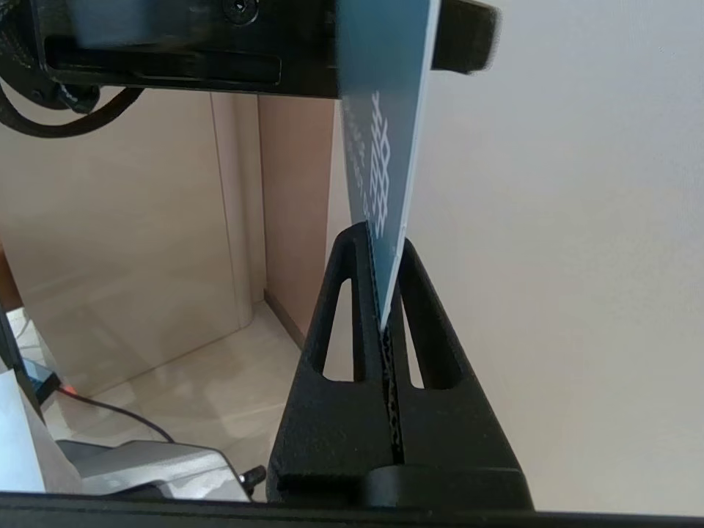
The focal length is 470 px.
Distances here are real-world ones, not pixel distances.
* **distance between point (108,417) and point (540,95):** 1005 millimeters
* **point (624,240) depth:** 357 millimeters
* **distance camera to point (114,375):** 997 millimeters
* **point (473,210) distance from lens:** 468 millimeters
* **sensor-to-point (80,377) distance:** 949 millimeters
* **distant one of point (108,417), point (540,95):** point (108,417)
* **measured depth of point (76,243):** 778 millimeters
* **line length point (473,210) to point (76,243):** 665 millimeters
